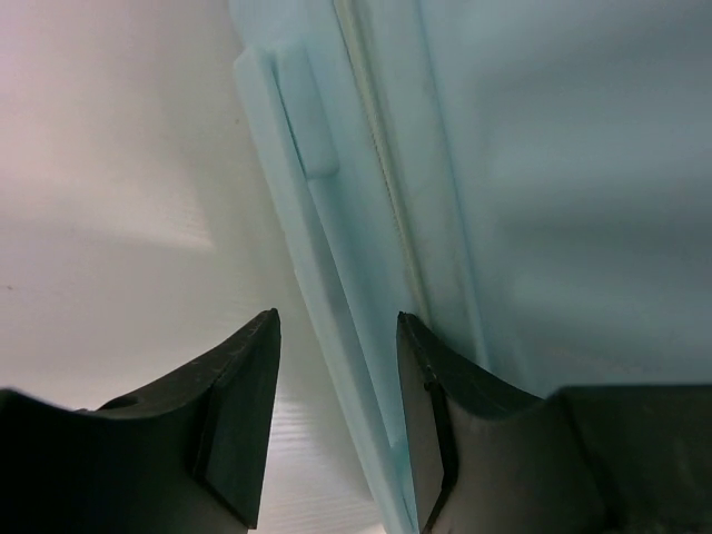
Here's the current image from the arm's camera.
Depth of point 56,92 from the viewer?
roughly 18.6 cm
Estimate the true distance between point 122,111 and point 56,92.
roughly 2.6 cm
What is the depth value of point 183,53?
roughly 20.7 cm
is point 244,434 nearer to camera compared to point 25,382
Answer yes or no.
yes
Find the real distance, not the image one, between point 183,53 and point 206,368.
roughly 17.6 cm
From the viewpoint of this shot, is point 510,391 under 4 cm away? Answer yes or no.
no
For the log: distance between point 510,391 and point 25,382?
roughly 21.4 cm
